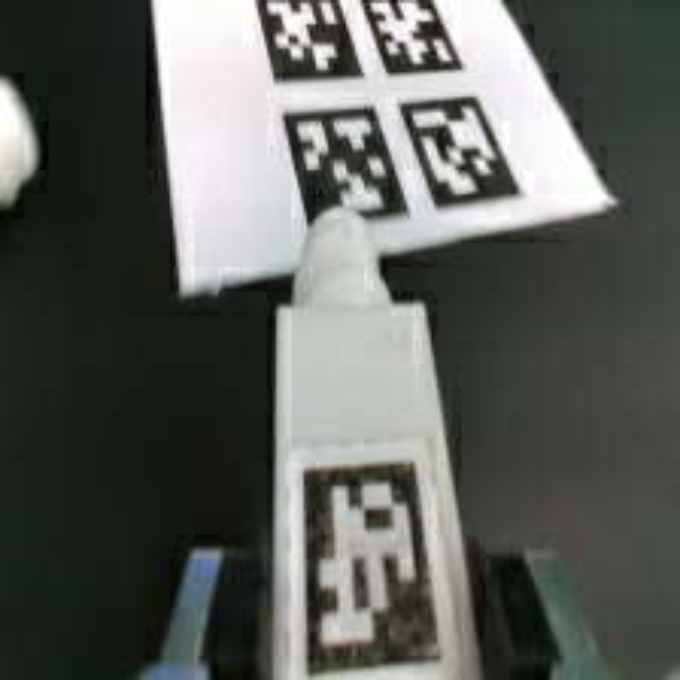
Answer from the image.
For this image, determine the depth of the spot at pixel (262, 344). Answer in mm. Just the number. 172
Say the depth of the spot at pixel (632, 390). Answer in mm. Just the number. 197
Give me the depth of the marker board near (365, 138). Answer in mm. Just the number. 230
How far is the spot at pixel (244, 478) from me, looking through this camera? Answer in mm. Just the number. 151
I'd like the distance from the camera to the spot at pixel (642, 28). Answer in mm. Just the number. 339
camera to the spot at pixel (171, 529) distance pls
Answer in mm. Just the number. 141
Now find how far the marker board near (365, 138) is from the spot at pixel (125, 144). Answer in mm. Just the number. 105
